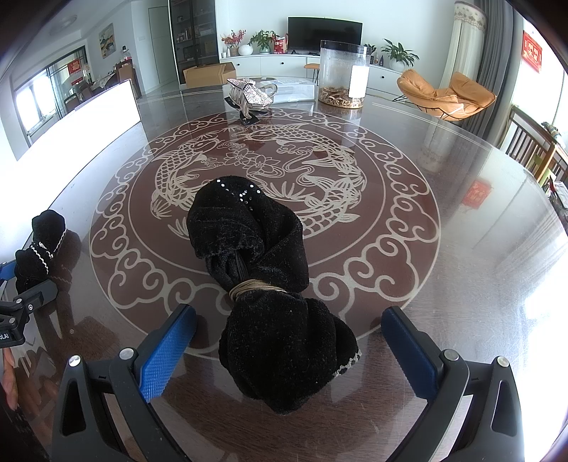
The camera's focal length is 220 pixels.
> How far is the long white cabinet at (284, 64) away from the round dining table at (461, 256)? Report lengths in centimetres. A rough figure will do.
293 centimetres
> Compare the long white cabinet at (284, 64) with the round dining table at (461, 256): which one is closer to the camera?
the round dining table
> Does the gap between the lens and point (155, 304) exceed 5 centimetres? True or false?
true
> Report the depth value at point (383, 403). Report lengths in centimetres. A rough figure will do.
8 centimetres
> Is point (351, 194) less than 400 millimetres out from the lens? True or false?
true
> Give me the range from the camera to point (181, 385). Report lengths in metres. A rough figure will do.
0.09 metres
